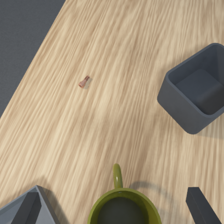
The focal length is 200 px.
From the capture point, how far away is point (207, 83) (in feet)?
1.358

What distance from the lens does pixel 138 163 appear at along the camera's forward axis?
1.137ft

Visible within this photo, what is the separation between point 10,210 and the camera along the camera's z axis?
1.026ft

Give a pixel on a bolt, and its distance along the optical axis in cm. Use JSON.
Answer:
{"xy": [83, 82], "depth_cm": 40.9}

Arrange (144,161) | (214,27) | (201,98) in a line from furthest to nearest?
(214,27) > (201,98) > (144,161)

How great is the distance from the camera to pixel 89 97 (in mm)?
405

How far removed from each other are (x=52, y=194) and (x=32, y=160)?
6.9 cm

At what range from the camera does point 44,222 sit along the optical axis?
30.5cm

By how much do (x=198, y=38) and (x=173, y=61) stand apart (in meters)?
0.096

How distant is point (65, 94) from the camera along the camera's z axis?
409 millimetres

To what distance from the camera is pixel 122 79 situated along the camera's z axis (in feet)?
1.389

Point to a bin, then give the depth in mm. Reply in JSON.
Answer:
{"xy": [205, 87], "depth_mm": 410}

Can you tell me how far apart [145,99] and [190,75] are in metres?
0.112

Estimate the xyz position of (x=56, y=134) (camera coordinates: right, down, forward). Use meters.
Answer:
(-0.103, 0.042, 0.370)

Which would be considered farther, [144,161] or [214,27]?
[214,27]

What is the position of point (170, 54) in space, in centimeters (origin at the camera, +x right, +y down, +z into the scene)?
(13.1, -12.9, 45.3)

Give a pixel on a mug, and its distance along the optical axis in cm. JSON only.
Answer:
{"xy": [123, 205], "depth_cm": 31.3}

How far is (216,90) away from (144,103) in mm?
147

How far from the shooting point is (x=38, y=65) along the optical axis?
1.451 feet
